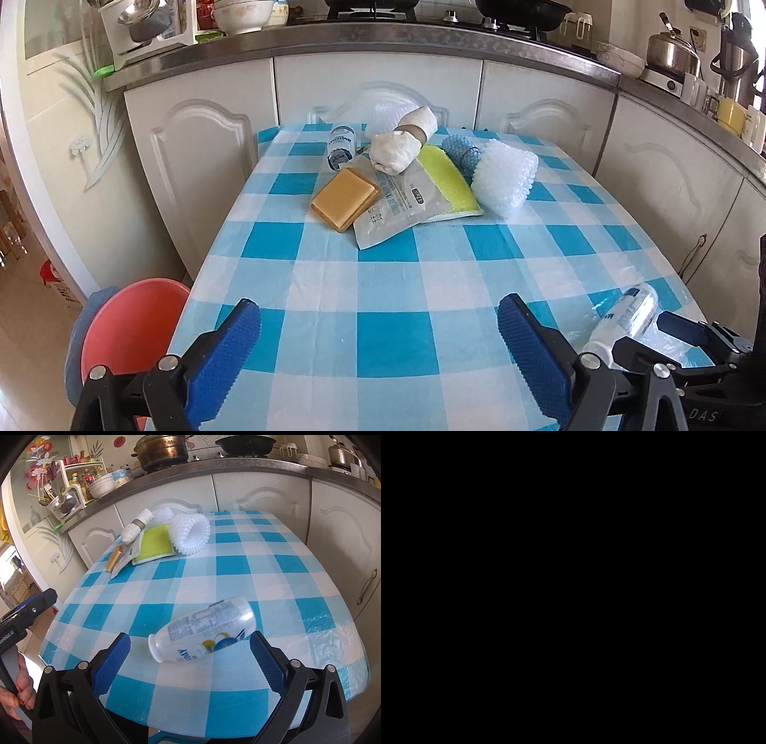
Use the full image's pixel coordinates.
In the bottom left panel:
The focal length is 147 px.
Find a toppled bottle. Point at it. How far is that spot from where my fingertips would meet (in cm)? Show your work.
Where the fingertips would meet: at (192, 633), depth ≈ 12.9 cm
Toppled bottle: at (202, 629), depth ≈ 11.6 cm
Ahead = object depth − fingertip depth = 11.6 − 12.9 = -1.3 cm
Right of the fingertips ≈ 0.8 cm
Down from the fingertips ≈ -0.7 cm
Total distance = √(ahead² + right² + down²) = √((-1.3)² + 0.8² + (-0.7)²) = 1.7 cm
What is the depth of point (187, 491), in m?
0.448
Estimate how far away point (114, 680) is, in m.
0.134
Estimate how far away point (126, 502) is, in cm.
47.9
